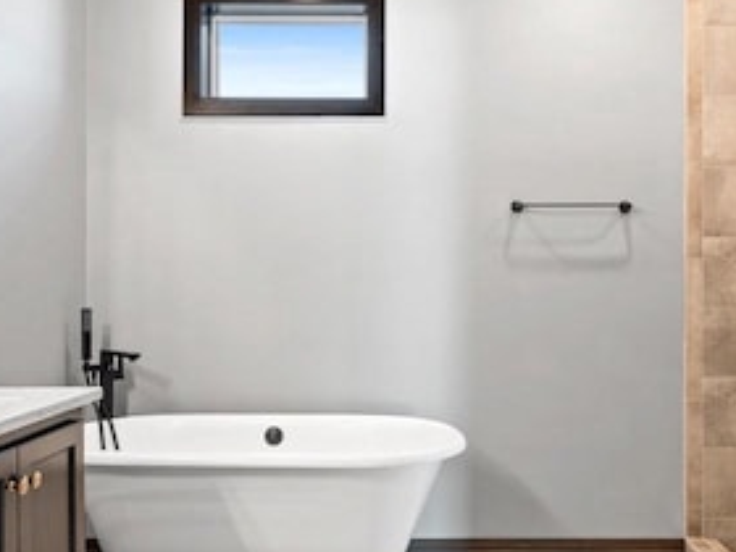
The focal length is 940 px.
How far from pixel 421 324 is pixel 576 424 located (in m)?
0.74

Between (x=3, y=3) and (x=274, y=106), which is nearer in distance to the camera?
(x=3, y=3)

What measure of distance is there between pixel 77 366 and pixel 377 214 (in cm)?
131

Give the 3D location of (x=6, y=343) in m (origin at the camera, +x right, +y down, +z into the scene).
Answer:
(-1.15, 0.22, 3.09)

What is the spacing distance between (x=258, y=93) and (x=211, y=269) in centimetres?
75

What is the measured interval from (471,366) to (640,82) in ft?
4.36

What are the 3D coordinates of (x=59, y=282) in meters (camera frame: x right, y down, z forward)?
(-1.13, 0.03, 3.55)

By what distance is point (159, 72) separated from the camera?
12.7 feet

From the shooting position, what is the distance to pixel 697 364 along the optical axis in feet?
12.1

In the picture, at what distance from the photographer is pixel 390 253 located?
3.80 m

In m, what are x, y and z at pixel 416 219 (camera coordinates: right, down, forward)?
(0.20, -0.23, 3.79)

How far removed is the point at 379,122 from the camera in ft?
12.5

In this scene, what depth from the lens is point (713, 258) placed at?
369cm

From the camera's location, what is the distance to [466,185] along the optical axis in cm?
378

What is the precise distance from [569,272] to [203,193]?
4.94 ft

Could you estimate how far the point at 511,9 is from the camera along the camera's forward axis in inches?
149

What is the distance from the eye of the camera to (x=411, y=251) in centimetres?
379

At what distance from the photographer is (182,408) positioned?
12.6 ft

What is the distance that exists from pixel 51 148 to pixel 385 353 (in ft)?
4.82

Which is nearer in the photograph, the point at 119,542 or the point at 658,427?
the point at 119,542

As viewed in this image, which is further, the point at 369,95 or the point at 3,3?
the point at 369,95
